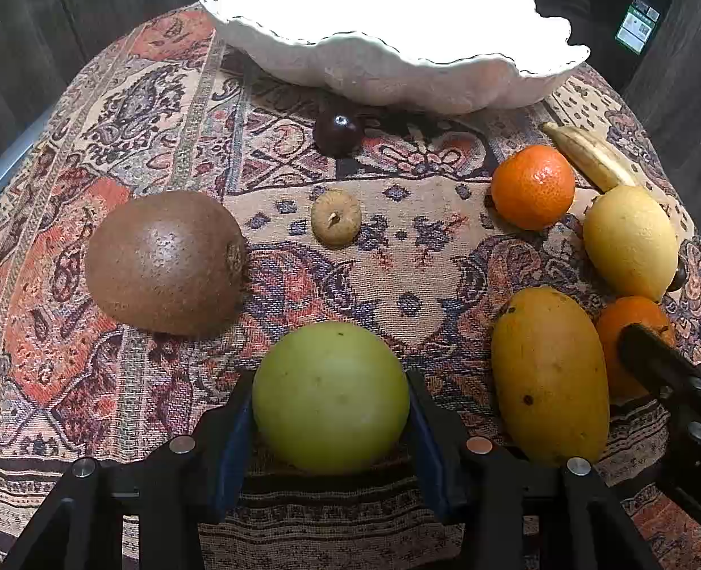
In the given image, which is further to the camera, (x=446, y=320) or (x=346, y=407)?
(x=446, y=320)

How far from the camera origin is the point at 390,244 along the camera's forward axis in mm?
157

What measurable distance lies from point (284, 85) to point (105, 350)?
0.20 m

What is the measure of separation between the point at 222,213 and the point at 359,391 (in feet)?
0.25

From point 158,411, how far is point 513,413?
0.433ft

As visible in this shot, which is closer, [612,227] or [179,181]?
[612,227]

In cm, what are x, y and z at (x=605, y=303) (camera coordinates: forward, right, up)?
(15.4, 14.0, -0.9)

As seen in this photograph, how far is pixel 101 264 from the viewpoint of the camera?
95mm

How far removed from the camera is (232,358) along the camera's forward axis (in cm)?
12.7

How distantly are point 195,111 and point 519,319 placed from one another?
217mm

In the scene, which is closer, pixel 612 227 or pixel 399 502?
pixel 399 502

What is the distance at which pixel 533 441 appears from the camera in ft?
0.33

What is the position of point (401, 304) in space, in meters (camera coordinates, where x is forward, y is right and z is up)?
(0.144, 0.021, -0.008)

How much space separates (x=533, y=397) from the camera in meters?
0.10

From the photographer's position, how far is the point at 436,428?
84mm

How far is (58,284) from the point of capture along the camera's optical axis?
0.13 metres

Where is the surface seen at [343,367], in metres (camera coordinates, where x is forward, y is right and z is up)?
(0.088, -0.002, -0.021)

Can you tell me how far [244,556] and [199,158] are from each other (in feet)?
0.63

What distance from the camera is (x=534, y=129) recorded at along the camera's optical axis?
0.21 m

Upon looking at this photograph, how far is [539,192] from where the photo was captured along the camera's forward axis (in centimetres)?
13.8

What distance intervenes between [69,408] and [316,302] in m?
0.12

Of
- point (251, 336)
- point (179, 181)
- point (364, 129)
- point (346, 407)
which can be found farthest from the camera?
point (364, 129)

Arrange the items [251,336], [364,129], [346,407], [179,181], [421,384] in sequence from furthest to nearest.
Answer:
[364,129] > [179,181] > [251,336] > [421,384] > [346,407]
